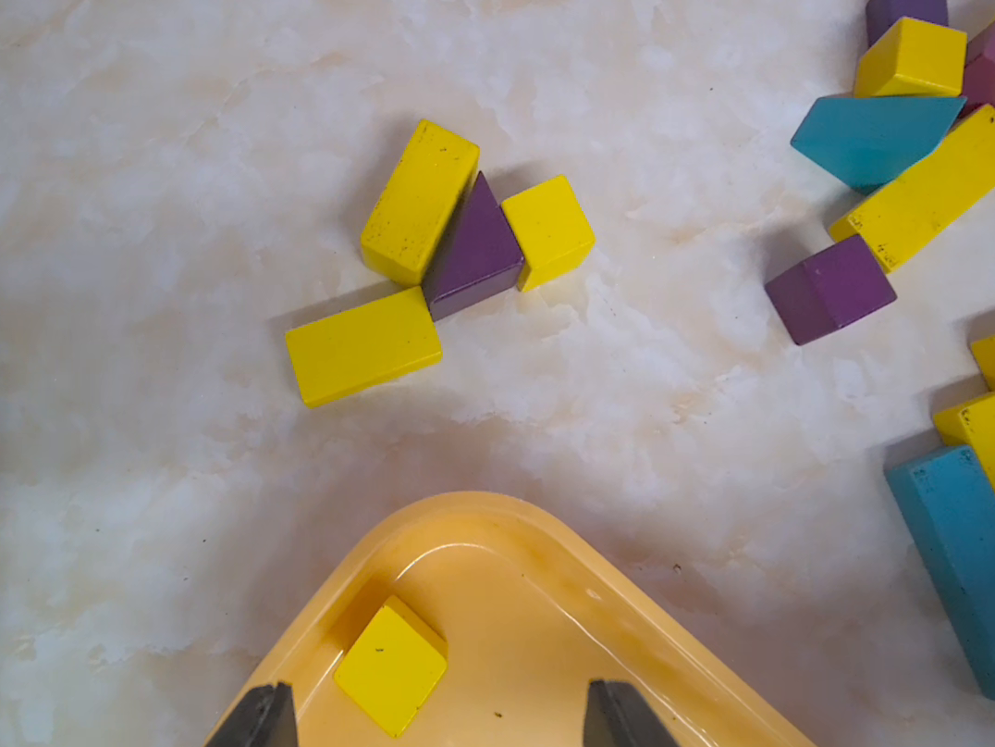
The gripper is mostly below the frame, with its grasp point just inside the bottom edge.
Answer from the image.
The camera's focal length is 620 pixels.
**Question:** From the wrist camera, does the purple wedge at 472,249 show up left or right of the gripper? Tell me briefly.
**Answer:** Pretty sure it's right.

**Question:** depth of the purple wedge at 472,249
Tell me briefly.
**Answer:** I'd estimate 9.8 inches.

